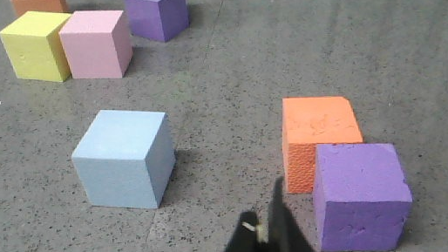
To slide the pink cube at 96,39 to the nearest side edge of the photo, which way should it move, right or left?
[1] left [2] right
1
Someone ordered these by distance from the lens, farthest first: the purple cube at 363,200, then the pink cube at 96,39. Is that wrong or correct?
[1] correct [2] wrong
2
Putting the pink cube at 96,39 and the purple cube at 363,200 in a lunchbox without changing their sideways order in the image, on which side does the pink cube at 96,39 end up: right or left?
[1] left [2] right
1
